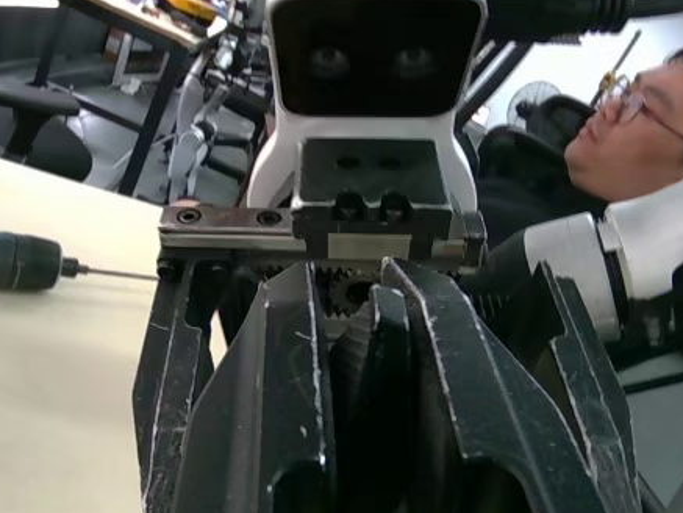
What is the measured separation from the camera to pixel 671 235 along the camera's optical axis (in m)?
0.28

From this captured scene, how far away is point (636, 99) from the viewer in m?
0.88

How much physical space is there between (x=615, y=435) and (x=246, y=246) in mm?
84

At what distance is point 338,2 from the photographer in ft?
0.36

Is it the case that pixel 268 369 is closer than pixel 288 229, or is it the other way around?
pixel 268 369

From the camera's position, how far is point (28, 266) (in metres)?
0.42

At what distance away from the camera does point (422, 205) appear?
130 mm

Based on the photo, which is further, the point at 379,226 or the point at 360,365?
the point at 379,226

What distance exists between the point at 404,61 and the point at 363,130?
0.02 m

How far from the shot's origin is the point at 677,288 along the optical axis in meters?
0.28

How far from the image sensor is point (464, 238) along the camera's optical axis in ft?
0.46

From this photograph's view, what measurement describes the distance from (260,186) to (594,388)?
9.3 centimetres

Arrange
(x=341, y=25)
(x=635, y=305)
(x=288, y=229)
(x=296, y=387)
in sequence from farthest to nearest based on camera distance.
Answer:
(x=635, y=305)
(x=288, y=229)
(x=341, y=25)
(x=296, y=387)

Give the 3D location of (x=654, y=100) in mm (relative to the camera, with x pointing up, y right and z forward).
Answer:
(215, 430, 869)

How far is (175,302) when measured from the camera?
130 mm

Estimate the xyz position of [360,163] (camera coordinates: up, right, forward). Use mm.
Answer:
(21, 4, 140)

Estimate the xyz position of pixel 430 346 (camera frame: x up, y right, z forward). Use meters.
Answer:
(-0.010, 0.010, 0.069)

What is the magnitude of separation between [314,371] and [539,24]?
0.10m

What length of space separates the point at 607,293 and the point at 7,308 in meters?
0.37

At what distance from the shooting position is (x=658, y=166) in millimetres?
869

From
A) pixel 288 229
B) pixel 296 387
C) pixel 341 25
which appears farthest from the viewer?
pixel 288 229

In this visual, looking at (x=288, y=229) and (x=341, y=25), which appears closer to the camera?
(x=341, y=25)

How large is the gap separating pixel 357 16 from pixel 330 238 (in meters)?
0.04
